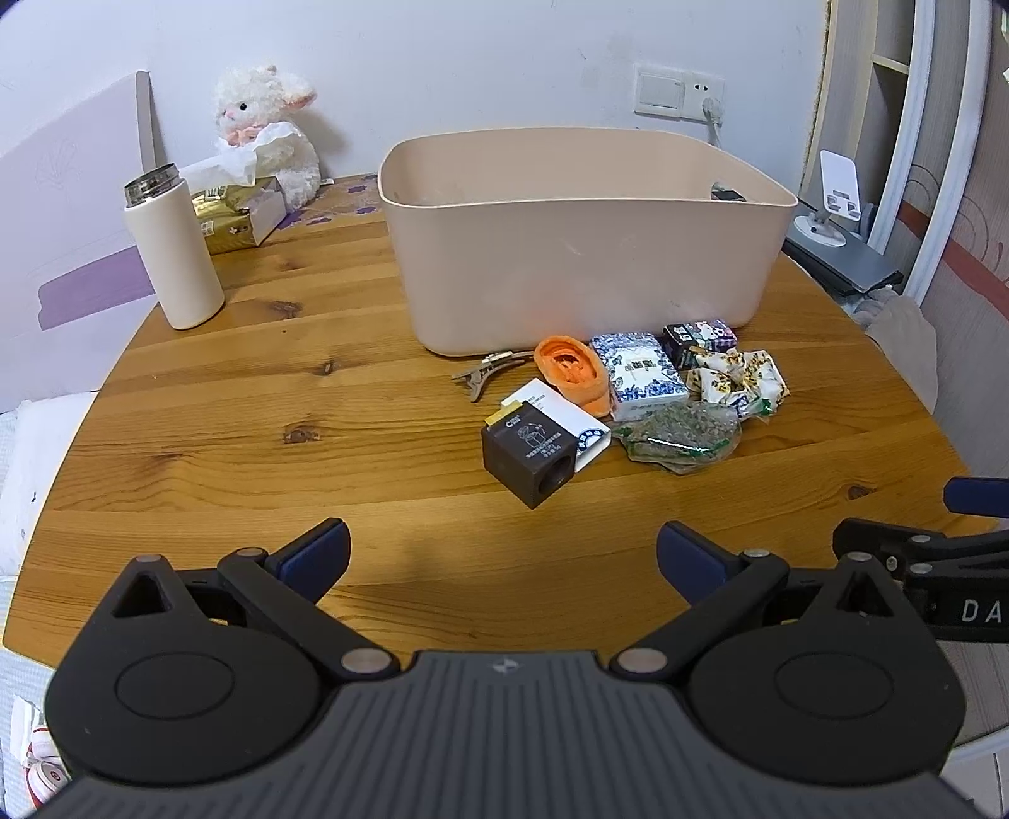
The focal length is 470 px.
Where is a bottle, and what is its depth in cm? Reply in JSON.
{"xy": [159, 214], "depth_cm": 29.1}
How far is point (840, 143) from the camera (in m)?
0.655
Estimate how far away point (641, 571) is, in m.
0.216
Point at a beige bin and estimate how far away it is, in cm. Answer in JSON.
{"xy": [523, 234], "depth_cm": 24.9}
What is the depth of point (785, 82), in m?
0.591
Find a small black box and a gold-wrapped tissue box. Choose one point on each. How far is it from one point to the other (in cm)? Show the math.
Small black box: pixel (530, 453), depth ≈ 22.9 cm
Gold-wrapped tissue box: pixel (236, 217), depth ≈ 46.3 cm
Gap across the image ≈ 41.8 cm
Depth gap = 46.3 − 22.9 = 23.4 cm
Straight-line distance = √(gap across the image² + depth gap²) = √(41.8² + 23.4²) = 47.9 cm
